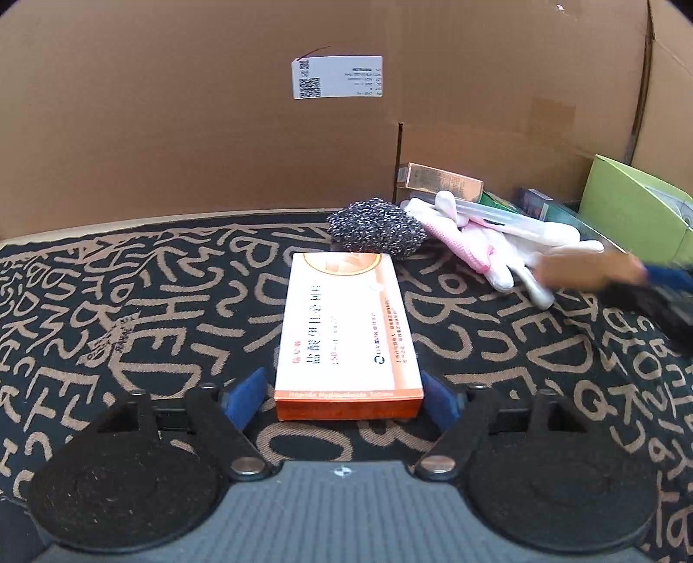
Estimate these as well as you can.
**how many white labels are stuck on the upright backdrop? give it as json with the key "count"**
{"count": 1}

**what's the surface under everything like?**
it's a black cloth covered in tan letters.

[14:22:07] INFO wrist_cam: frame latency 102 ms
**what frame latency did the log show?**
the log shows a frame latency of 102 ms.

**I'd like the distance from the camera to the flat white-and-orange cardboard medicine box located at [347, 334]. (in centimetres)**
15.1 centimeters.

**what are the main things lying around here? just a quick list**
white and orange medicine box, dark sparkly scrubber, pink and white soft item, green box

